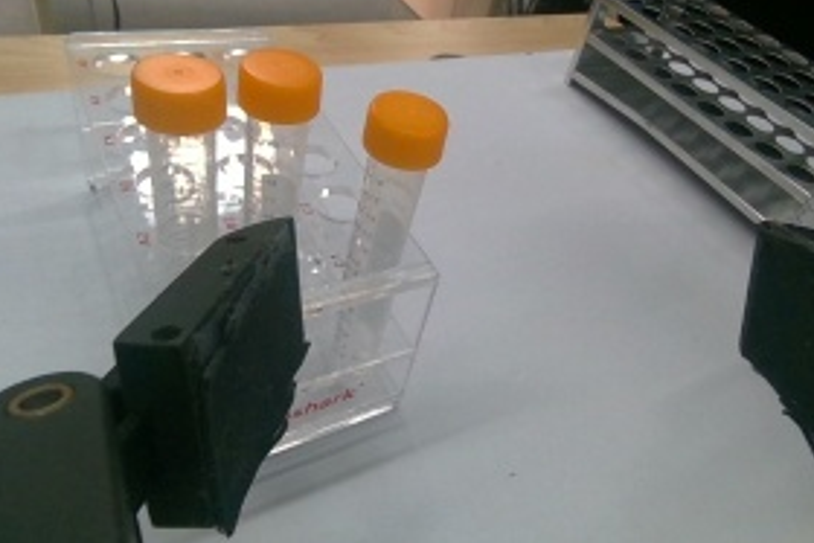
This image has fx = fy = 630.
Operator: Judging by the image, how wide do you think the orange cap @ (x=280, y=74) is in m? Leave out the unit.
Robot: 0.020
